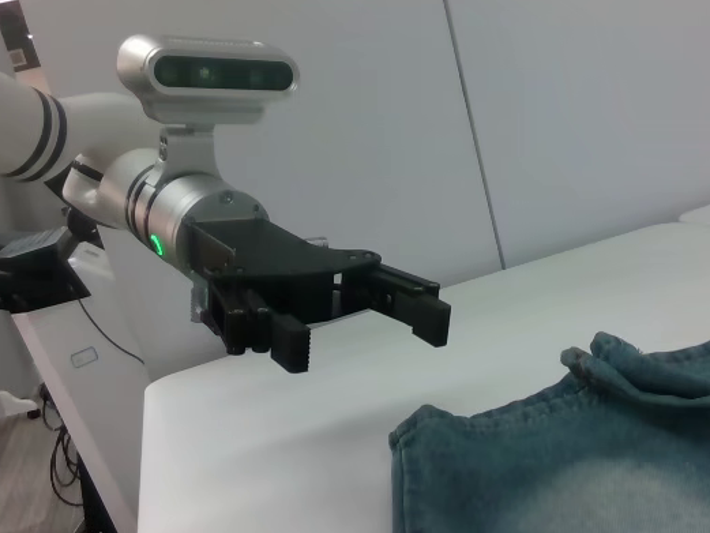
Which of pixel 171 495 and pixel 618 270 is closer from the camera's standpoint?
pixel 171 495

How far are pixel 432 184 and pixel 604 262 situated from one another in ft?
0.633

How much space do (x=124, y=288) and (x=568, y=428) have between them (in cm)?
51.1

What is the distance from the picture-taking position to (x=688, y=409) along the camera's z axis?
1.369 feet

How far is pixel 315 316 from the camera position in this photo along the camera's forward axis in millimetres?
413

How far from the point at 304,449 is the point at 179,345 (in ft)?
1.094

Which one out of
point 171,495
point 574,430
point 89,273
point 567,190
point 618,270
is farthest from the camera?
point 89,273

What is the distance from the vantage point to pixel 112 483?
162.8 cm

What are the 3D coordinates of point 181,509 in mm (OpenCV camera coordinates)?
(-106, 149, 513)

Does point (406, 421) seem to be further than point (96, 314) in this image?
No

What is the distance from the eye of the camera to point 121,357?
158.0 centimetres

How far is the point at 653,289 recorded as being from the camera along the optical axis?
68.6cm

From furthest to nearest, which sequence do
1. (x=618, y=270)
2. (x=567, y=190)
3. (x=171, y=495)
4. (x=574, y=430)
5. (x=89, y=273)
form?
(x=89, y=273) → (x=567, y=190) → (x=618, y=270) → (x=171, y=495) → (x=574, y=430)

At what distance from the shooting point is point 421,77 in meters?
0.843

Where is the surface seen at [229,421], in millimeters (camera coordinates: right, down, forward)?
(-97, 120, 643)

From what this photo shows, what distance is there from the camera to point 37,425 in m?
2.980

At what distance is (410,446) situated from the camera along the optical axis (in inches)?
18.31

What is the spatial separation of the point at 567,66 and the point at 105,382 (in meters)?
1.084

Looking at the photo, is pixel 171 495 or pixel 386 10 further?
pixel 386 10

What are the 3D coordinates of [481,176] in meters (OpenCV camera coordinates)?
(0.136, -0.096, 0.877)

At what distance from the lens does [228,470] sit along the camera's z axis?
550mm

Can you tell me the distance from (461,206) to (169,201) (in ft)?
1.494

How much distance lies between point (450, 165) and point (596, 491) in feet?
1.711
